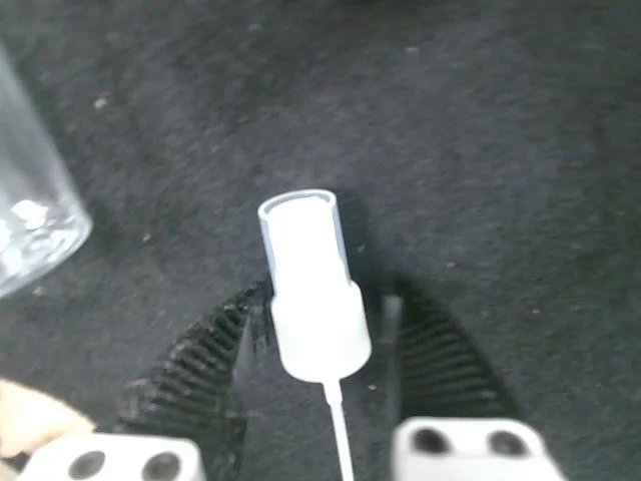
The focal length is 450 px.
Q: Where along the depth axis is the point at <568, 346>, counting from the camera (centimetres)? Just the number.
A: 13.4
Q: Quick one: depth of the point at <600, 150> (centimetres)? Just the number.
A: 10.7
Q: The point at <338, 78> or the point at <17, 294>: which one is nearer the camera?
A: point at <338, 78>
